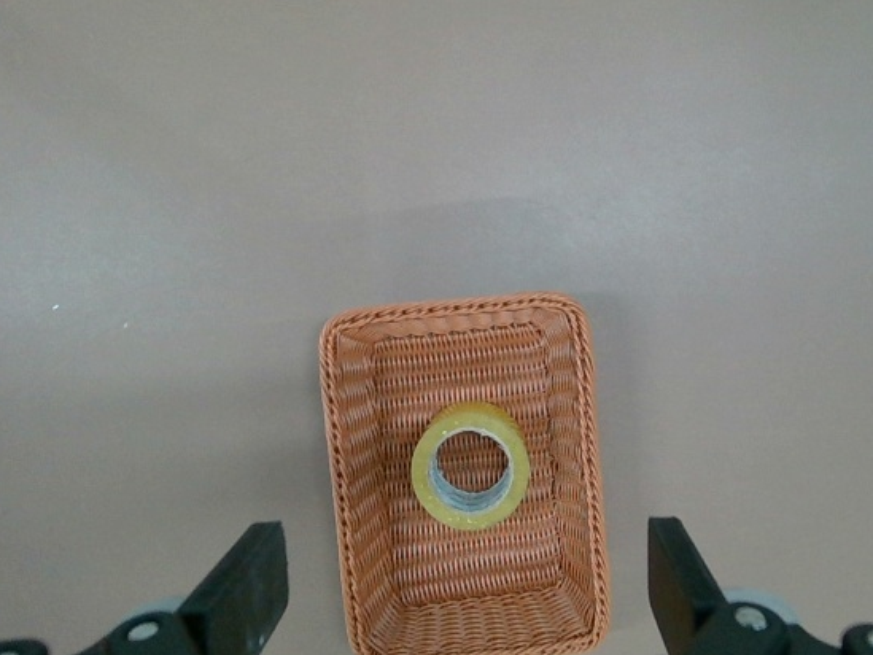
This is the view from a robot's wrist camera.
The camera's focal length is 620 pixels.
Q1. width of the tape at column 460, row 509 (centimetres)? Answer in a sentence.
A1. The tape at column 460, row 509 is approximately 10.9 cm in width.

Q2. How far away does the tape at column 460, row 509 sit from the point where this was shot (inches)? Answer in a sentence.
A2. Seen from the camera, the tape at column 460, row 509 lies at a depth of 22.8 in.

